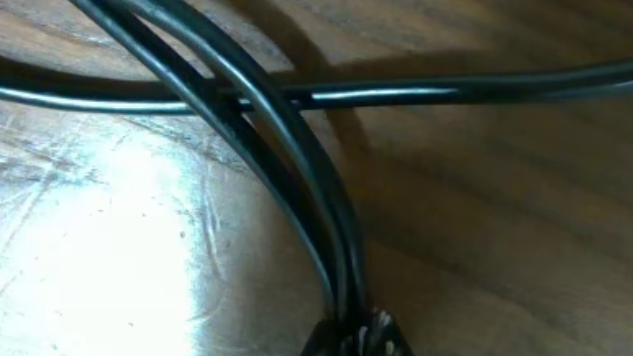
Q1. How far from the camera would you say pixel (x=217, y=192) is?
A1. 9.2 cm

Q2. depth of pixel (x=215, y=69)
A2. 8.6 cm

Q3. What's the distance to pixel (x=12, y=74) from the camera position?
A3. 8.8 cm

Q4. Report the depth value at pixel (x=268, y=127).
A4. 8.8 cm

Q5. Find the depth of pixel (x=95, y=276).
A5. 9.6 cm

Q6. depth of pixel (x=282, y=279)
A6. 9.5 cm

Q7. Work out how far pixel (x=72, y=128) is from the camera's viewpoint.
A7. 9.1 cm

Q8. What's the as-the-crow-flies distance from pixel (x=72, y=128) to pixel (x=12, y=74)?
A8. 1.2 cm

